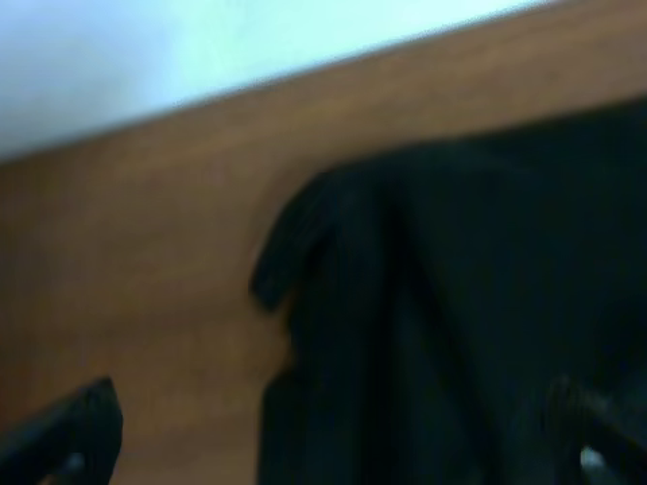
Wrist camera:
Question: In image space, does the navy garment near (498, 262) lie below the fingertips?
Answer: no

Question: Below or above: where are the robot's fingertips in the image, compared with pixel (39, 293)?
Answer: below

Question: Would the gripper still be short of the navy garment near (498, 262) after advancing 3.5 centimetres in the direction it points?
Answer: yes

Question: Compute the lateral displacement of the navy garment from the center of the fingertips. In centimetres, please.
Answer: right by 6.7 centimetres

